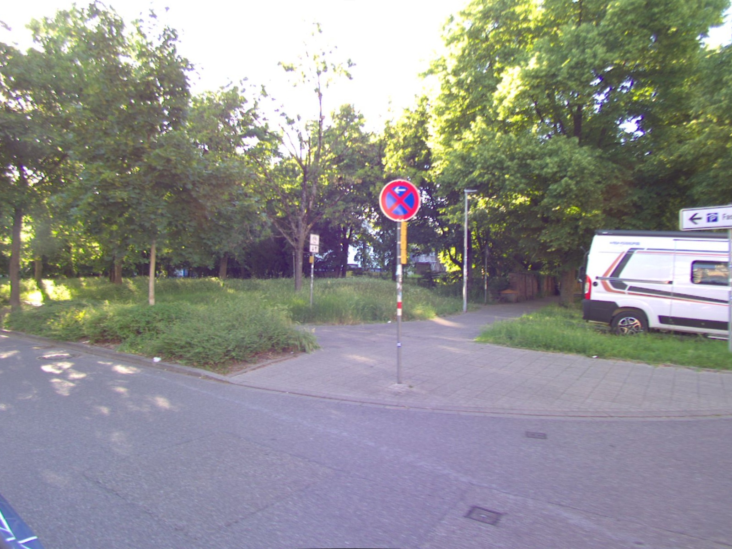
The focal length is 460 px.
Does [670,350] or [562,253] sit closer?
[670,350]

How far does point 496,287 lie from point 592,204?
10.4 meters

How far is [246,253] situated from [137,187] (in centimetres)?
2415

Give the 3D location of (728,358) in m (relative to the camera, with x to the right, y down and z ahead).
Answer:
(6.25, 1.41, 8.08)

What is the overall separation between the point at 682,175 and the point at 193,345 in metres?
18.4

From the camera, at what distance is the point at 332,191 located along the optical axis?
32.1 meters

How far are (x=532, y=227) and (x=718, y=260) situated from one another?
8.32m

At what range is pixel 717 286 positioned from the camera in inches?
403

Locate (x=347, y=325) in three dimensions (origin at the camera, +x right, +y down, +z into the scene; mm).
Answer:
(-555, 1512, 13842)

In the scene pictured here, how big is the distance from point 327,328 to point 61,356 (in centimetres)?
671

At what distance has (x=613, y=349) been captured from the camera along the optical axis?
8.96m

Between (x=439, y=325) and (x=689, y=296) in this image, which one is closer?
(x=689, y=296)

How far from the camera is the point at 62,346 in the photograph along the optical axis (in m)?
10.5

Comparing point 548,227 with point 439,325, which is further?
point 548,227

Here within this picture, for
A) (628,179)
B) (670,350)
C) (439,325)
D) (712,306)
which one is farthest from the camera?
(628,179)

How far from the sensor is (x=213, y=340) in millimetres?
8103

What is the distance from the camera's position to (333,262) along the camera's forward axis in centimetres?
3535

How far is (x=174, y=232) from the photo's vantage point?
1257 centimetres

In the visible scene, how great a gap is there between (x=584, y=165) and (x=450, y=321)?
6440 mm

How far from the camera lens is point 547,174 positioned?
15.5 meters

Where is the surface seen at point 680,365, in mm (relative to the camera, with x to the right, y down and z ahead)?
(5508, 1558, 8193)

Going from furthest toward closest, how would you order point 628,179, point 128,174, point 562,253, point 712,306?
point 562,253 > point 628,179 > point 128,174 > point 712,306

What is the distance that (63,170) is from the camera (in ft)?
69.6
